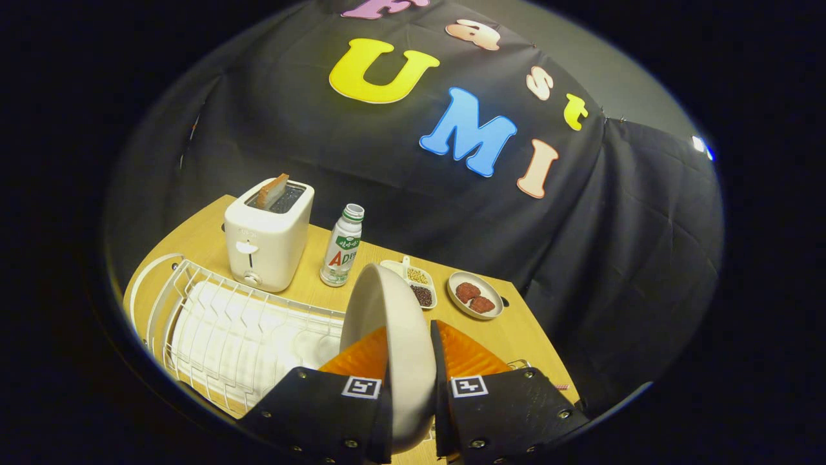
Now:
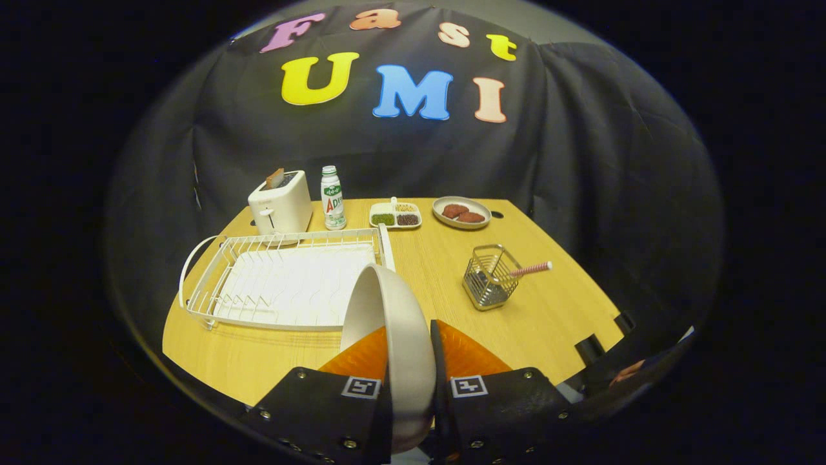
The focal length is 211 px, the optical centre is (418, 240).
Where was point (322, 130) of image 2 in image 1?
[355, 139]
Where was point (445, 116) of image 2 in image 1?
[489, 173]
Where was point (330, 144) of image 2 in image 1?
[354, 160]
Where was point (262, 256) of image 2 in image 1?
[225, 296]
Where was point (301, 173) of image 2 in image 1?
[309, 192]
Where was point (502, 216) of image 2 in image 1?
[508, 303]
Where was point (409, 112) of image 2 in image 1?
[456, 155]
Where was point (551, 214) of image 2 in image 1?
[542, 301]
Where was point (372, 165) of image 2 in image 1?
[390, 202]
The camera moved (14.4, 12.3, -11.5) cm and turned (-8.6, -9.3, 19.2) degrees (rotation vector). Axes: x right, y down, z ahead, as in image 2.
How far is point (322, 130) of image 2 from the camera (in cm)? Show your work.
In image 1: (355, 139)
Lens distortion: too large to triangulate
Estimated depth ≈ 66.8 cm
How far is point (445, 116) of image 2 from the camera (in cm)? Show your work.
In image 1: (489, 173)
Lens distortion: too large to triangulate
Estimated depth ≈ 77.9 cm
